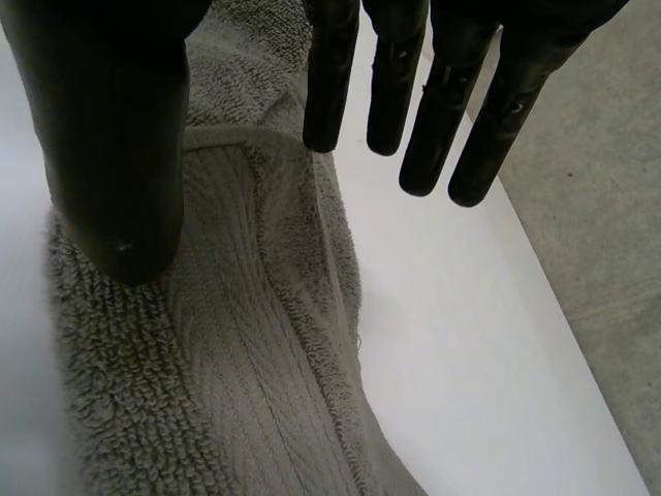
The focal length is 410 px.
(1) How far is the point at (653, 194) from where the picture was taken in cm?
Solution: 56.0 centimetres
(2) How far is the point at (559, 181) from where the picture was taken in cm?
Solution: 65.8 centimetres
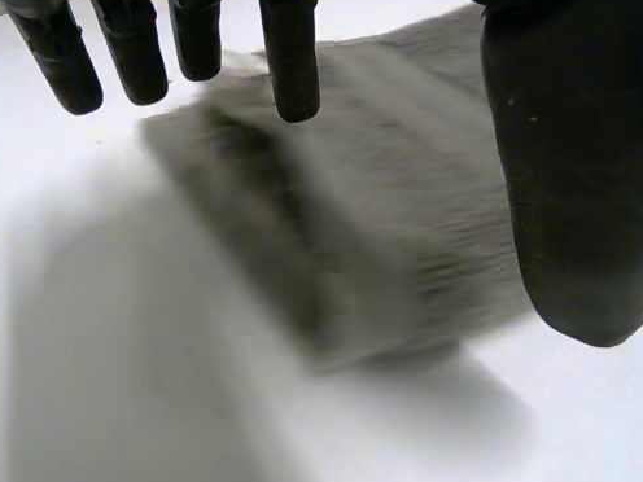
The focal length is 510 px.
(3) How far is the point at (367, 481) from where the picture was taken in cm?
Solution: 15.9 centimetres
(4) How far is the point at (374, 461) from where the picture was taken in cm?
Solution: 16.3 centimetres
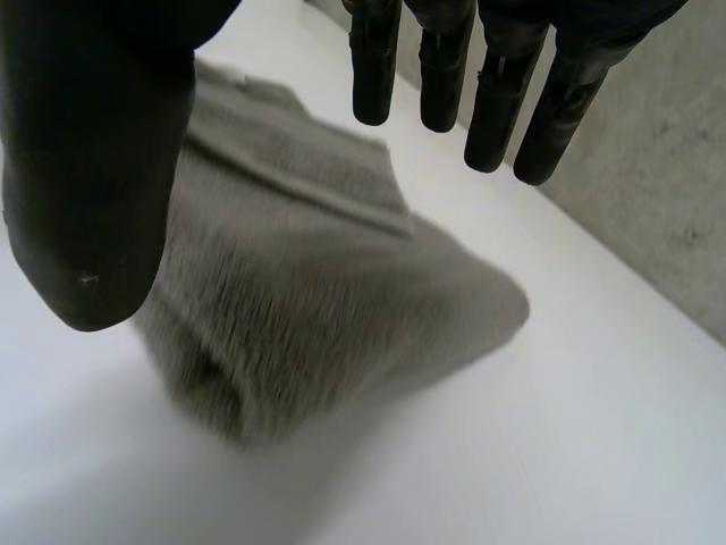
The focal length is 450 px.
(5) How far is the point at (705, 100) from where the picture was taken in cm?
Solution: 51.0 centimetres
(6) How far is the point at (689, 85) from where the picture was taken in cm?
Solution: 51.7 centimetres
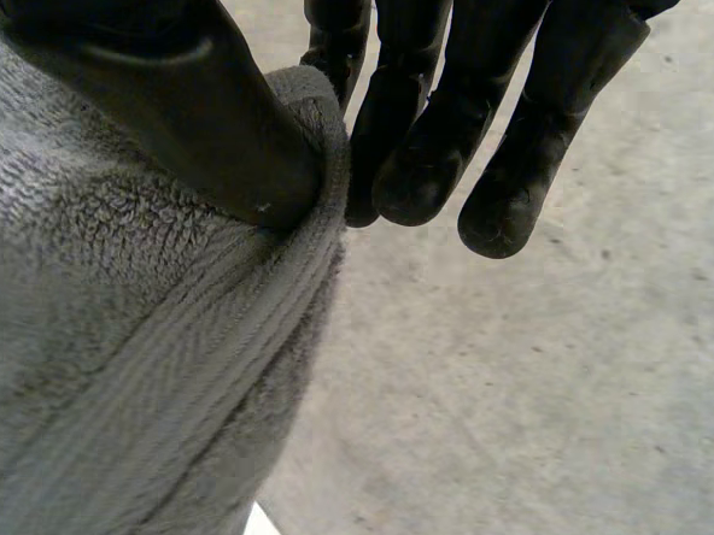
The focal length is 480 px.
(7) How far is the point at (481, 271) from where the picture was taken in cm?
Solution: 65.7 centimetres
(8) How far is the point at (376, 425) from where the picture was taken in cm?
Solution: 66.8 centimetres
